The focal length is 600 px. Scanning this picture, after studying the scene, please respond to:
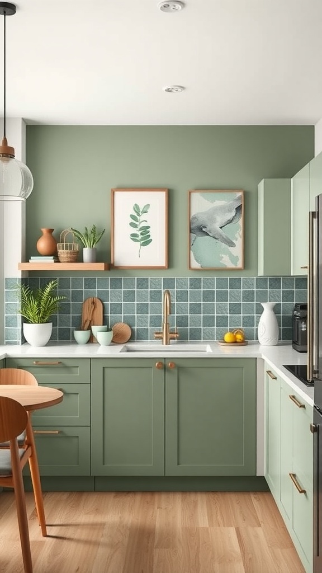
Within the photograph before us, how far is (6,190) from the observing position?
249 cm

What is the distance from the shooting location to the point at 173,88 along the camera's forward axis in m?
3.59

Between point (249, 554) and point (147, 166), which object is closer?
point (249, 554)

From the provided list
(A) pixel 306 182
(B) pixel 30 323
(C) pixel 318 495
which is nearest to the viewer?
(C) pixel 318 495

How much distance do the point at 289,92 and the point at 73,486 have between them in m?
2.86

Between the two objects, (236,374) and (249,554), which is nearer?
(249,554)

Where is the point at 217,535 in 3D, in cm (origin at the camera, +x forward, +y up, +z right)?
(324, -135, 30)

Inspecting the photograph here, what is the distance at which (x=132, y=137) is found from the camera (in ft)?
14.5

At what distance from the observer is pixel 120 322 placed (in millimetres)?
4457

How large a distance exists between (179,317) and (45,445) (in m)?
1.33

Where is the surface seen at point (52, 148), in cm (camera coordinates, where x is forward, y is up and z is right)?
(443, 102, -80)

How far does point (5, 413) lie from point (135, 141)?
2.48m

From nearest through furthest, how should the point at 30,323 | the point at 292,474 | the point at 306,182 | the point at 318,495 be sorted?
the point at 318,495 → the point at 292,474 → the point at 306,182 → the point at 30,323

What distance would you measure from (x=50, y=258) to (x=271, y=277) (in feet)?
5.34

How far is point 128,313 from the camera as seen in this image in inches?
175

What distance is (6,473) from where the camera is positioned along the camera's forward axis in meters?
2.76

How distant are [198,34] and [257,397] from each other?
2.19 m

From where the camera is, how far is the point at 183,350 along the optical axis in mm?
4297

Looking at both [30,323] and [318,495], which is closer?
[318,495]

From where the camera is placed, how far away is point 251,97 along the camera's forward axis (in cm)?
376

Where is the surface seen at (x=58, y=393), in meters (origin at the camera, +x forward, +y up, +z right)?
(2.89, -0.52, -0.49)

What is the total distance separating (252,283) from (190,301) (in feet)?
1.57

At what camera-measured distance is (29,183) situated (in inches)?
103
